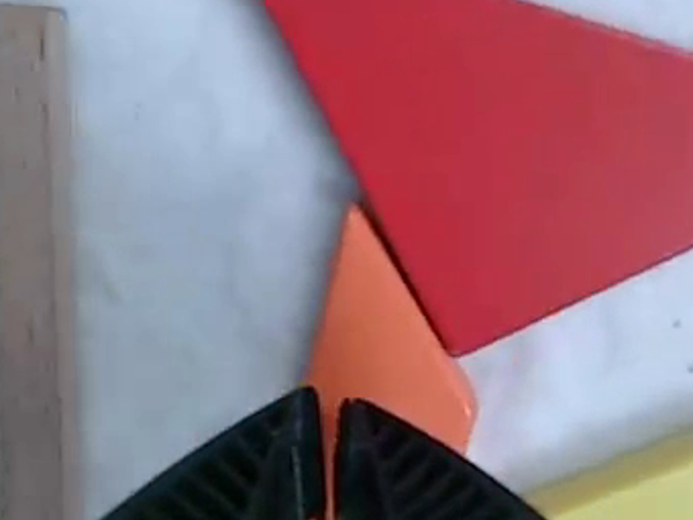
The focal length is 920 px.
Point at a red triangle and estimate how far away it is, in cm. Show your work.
Location: (541, 151)
Endpoints: (472, 350), (574, 16)
Apparent size = √((574 - 472)² + (350 - 16)²) = 349 px
Physical size ≈ 4.5 cm
Depth = focal length · physical size / apparent size = 920 · 4.5 / 349 = 11.9 cm
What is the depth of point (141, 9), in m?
0.13
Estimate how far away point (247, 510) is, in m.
0.10
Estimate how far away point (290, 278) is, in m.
0.14
